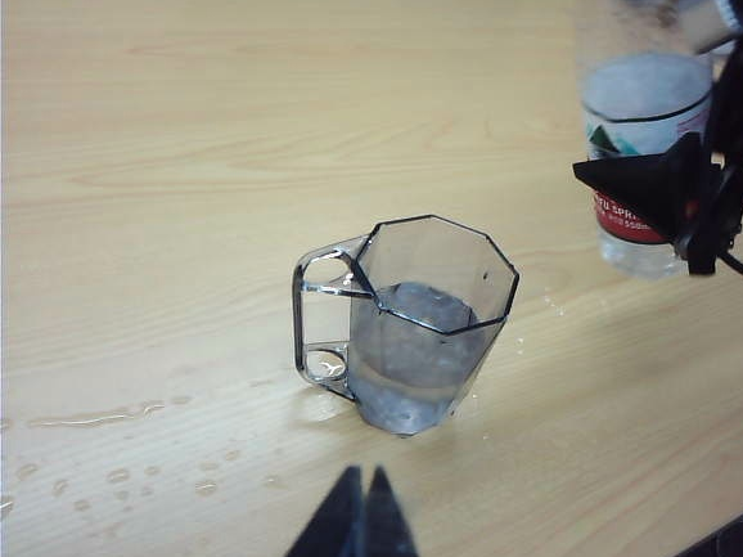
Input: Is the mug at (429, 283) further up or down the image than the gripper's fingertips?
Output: up
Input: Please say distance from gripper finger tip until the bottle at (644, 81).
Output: 10.5 in
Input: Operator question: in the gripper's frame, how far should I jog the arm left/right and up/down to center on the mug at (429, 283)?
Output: right: 0.5 in; down: 3.7 in
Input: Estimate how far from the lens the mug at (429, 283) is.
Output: 12.9 in
